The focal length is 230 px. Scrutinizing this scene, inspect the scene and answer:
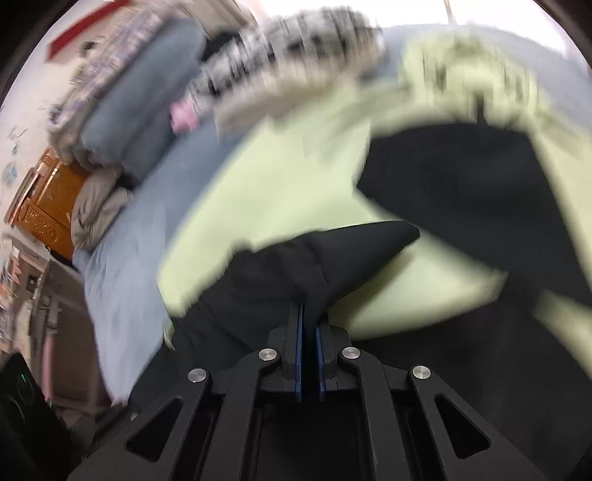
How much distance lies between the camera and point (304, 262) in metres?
0.129

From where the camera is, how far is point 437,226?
0.148 meters

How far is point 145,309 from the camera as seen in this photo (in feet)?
0.915

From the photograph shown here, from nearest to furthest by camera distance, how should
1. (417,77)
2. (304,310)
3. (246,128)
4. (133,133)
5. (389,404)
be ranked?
(389,404), (304,310), (417,77), (246,128), (133,133)

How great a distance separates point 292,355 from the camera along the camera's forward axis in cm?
7.7

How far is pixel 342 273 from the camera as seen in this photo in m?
0.116

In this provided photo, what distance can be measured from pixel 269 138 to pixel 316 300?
0.292 meters

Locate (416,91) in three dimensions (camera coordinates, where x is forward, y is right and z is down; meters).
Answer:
(0.240, 0.163, -0.226)

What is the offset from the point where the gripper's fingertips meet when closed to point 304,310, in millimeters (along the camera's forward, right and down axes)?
(-20, 0, -7)

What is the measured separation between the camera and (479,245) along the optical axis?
0.126 meters

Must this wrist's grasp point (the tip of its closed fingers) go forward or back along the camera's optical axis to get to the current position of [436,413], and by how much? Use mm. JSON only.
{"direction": "back", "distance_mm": 87}

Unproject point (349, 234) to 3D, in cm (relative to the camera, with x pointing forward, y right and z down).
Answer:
(12.7, 2.6, -0.9)

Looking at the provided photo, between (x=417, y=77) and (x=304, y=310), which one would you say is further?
(x=417, y=77)

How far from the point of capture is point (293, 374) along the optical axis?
0.228 feet

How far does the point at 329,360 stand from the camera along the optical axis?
2.84 inches

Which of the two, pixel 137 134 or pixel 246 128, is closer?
pixel 246 128

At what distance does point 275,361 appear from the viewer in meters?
0.073

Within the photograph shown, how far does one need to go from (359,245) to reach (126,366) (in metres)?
0.370

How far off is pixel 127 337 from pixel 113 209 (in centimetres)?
74.5

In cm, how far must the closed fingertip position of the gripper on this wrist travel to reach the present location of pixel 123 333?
35.4

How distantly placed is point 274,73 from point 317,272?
13.87 inches

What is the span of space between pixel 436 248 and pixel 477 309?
0.052m

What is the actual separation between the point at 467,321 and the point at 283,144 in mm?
296

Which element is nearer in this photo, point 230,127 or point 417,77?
point 417,77

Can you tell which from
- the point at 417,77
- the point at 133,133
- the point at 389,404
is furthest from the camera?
the point at 133,133

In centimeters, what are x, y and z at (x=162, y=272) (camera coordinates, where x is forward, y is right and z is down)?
(28.5, -20.1, 3.3)

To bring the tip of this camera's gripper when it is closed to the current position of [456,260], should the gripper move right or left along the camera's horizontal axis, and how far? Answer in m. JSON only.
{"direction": "right", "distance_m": 0.102}
